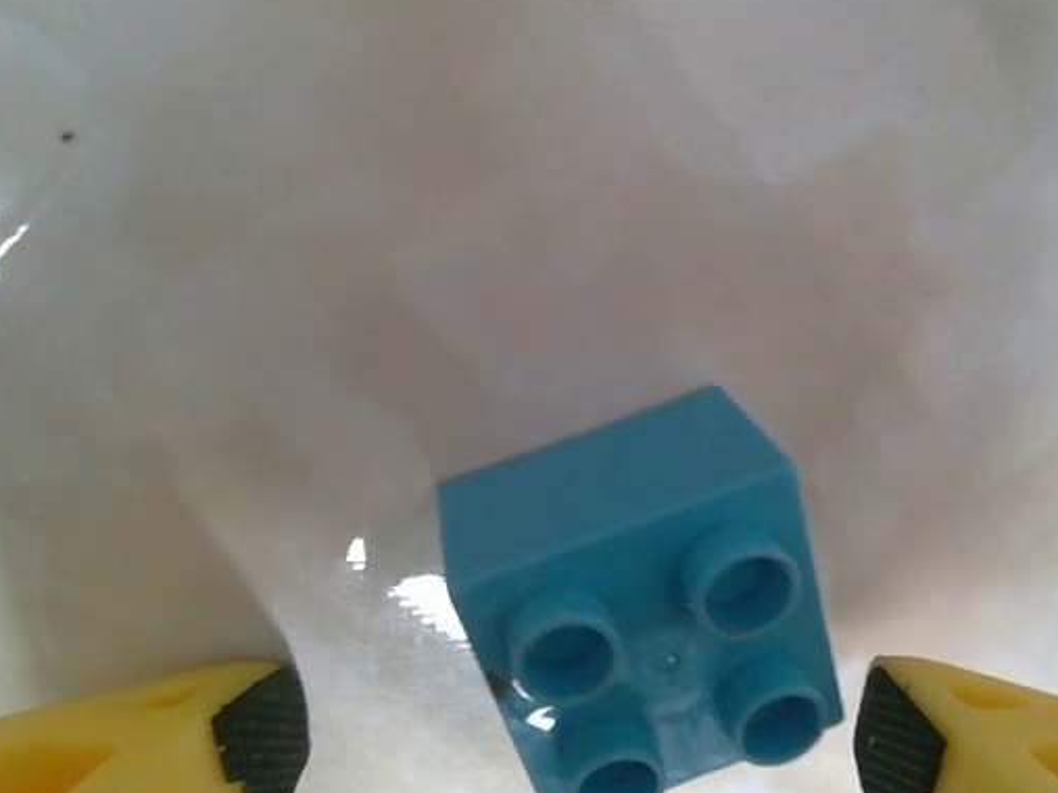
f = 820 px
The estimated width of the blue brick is 1.2in.
